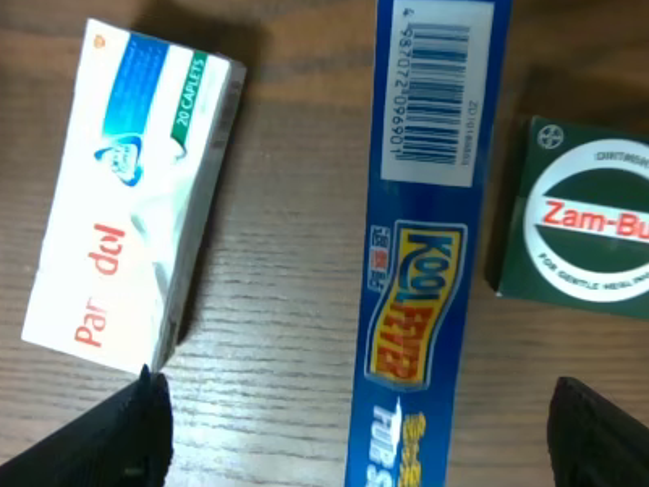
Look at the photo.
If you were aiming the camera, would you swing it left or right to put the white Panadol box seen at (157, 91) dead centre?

Left.

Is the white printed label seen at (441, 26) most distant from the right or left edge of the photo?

Left.

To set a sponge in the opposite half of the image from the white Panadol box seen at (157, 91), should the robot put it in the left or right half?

Right.

